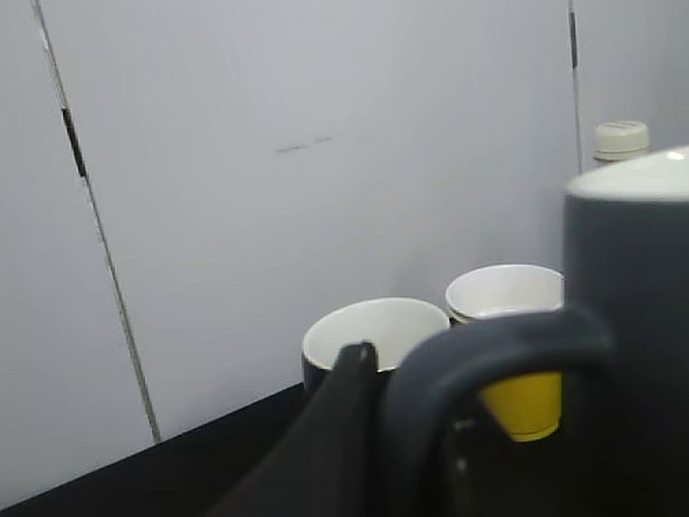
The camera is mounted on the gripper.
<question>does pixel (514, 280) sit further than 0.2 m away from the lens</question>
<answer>yes</answer>
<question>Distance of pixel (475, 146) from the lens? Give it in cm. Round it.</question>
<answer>54 cm</answer>
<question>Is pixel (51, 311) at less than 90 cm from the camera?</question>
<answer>yes</answer>
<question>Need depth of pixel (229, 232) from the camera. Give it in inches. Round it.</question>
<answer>18 in</answer>
